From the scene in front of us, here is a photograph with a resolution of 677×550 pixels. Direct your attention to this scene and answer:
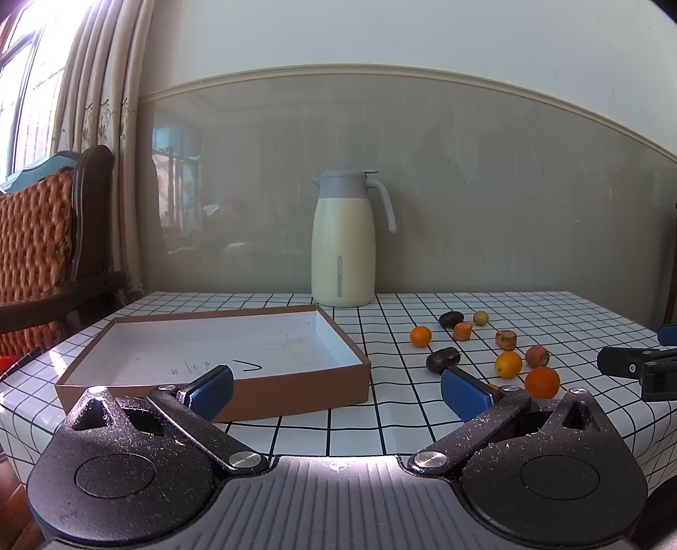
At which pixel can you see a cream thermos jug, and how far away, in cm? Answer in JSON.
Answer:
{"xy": [342, 238], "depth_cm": 59.7}

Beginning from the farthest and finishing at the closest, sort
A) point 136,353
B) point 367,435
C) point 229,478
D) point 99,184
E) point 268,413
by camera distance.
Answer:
point 99,184
point 136,353
point 268,413
point 367,435
point 229,478

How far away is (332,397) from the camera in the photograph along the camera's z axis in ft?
0.99

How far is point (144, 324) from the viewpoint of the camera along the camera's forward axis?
416 mm

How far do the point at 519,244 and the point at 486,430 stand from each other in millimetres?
811

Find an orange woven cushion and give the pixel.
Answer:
(33, 236)

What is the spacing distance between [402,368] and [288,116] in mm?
622

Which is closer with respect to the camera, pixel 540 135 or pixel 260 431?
pixel 260 431

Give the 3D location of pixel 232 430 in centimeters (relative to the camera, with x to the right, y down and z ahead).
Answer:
(-9.8, 12.8, 26.3)

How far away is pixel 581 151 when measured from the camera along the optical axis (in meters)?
0.66

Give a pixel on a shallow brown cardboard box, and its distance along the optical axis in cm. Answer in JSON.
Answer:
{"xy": [211, 346], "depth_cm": 42.9}

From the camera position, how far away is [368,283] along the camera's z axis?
639mm

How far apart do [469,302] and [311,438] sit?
1.686ft

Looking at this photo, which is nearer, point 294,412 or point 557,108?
point 294,412

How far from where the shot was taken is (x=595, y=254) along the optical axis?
73.1 centimetres

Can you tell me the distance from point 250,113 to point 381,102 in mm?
320

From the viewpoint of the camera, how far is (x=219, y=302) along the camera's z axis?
26.06 inches

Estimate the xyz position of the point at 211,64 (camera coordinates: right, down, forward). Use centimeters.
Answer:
(-34.0, -61.1, 63.9)

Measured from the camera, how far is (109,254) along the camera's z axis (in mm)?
677

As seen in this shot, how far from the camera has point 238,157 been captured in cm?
69.4
